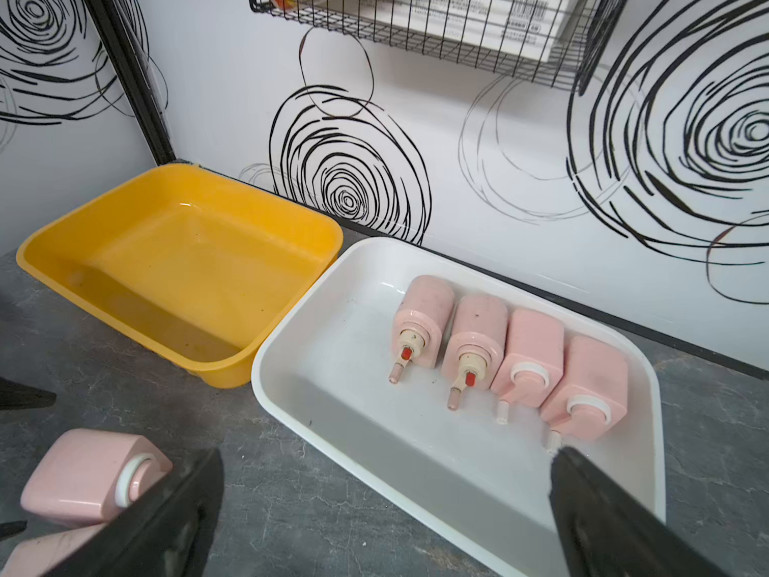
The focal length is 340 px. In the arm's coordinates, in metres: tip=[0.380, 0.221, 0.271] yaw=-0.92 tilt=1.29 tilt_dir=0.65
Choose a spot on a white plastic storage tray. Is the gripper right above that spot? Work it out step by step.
White plastic storage tray: pixel (272, 389)
Going straight down, the gripper lands: below the picture
Gap right in the picture ≈ -0.111 m
Gap up in the picture ≈ 0.135 m
Picture right, in the arm's axes = (cos(yaw), sin(yaw)) = (cos(-0.92), sin(-0.92)) = (0.606, -0.796)
Picture up, in the arm's axes = (-sin(yaw), cos(yaw)) = (0.796, 0.606)
Move = gap right * picture right + gap up * picture up = -0.111 * (0.606, -0.796) + 0.135 * (0.796, 0.606) = (0.040, 0.170) m
New position = tip + move = (0.380, 0.221) + (0.040, 0.170) = (0.420, 0.391) m
Length of the move = sqrt(0.040^2 + 0.170^2) = 0.175 m
Lined up (within 0.02 m)? 0.175 >= 0.02, so no
